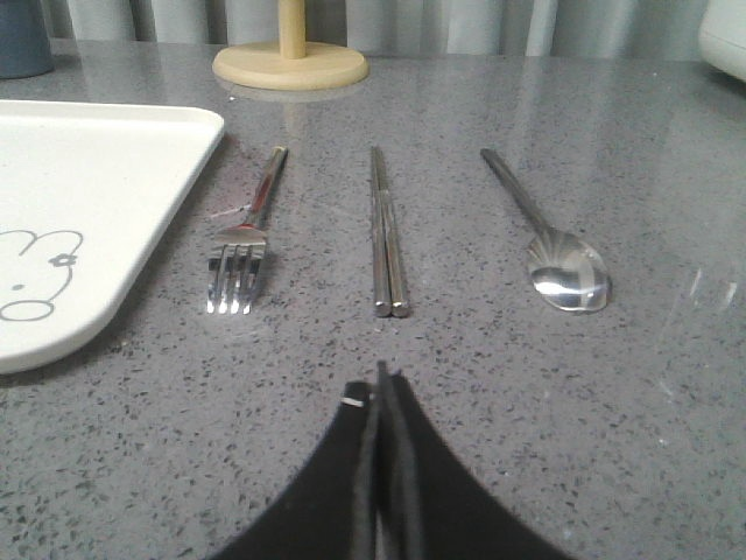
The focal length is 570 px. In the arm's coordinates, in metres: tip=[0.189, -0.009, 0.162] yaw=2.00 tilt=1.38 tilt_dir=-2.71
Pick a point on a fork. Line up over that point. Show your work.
Fork: at (243, 239)
Spot straight below the gripper: below the image
Gap right in the image ≈ -0.063 m
Gap up in the image ≈ 0.144 m
Image right, in the arm's axes = (cos(yaw), sin(yaw)) = (cos(2.00), sin(2.00)) = (-0.416, 0.909)
Image up, in the arm's axes = (-sin(yaw), cos(yaw)) = (-0.909, -0.416)
Move = gap right * image right + gap up * image up = -0.063 * (-0.416, 0.909) + 0.144 * (-0.909, -0.416) = (-0.105, -0.117) m
New position = tip + move = (0.189, -0.009) + (-0.105, -0.117) = (0.084, -0.126) m
Length of the move = sqrt((-0.105)^2 + (-0.117)^2) = 0.157 m
Lined up before moving (within 0.02 m)? 0.157 >= 0.02, so no
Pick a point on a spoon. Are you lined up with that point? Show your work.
Spoon: at (548, 239)
Spot straight below the gripper: below the image
Gap right in the image ≈ 0.085 m
Gap up in the image ≈ 0.174 m
Image right, in the arm's axes = (cos(yaw), sin(yaw)) = (cos(2.00), sin(2.00)) = (-0.416, 0.909)
Image up, in the arm's axes = (-sin(yaw), cos(yaw)) = (-0.909, -0.416)
Move = gap right * image right + gap up * image up = 0.085 * (-0.416, 0.909) + 0.174 * (-0.909, -0.416) = (-0.194, 0.005) m
New position = tip + move = (0.189, -0.009) + (-0.194, 0.005) = (-0.005, -0.004) m
Length of the move = sqrt((-0.194)^2 + 0.005^2) = 0.194 m
Lined up (within 0.02 m)? 0.194 >= 0.02, so no
